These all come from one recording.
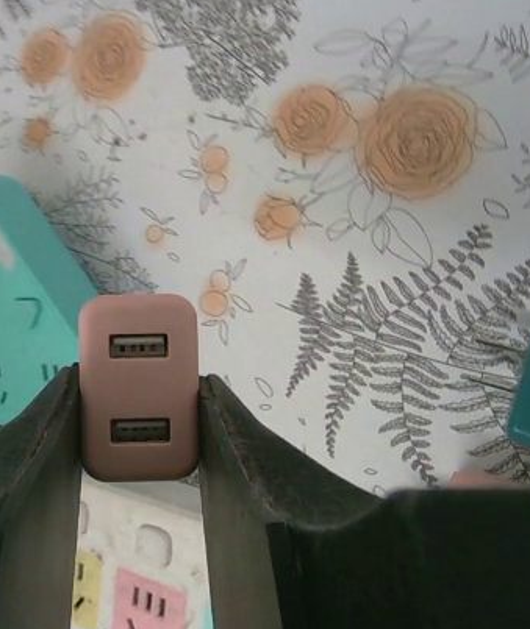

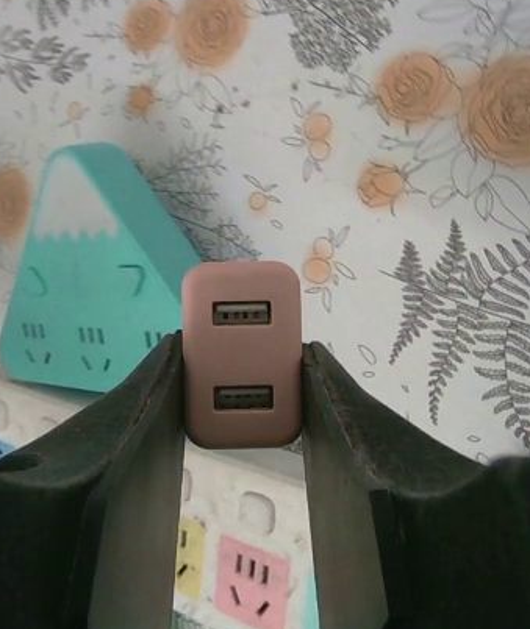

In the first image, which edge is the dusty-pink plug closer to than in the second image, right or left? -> left
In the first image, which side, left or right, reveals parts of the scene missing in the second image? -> right
